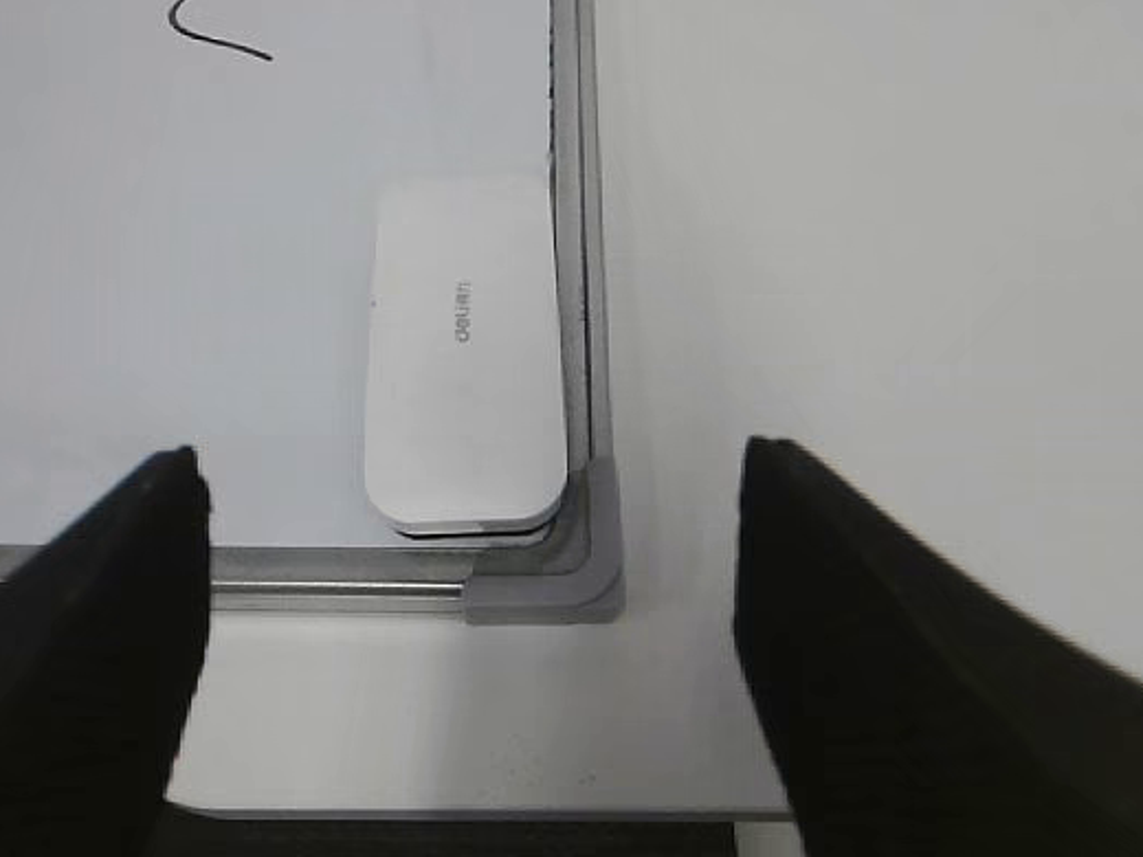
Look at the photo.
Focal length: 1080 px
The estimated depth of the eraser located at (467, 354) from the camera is 35cm.
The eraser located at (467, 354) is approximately 6cm in width.
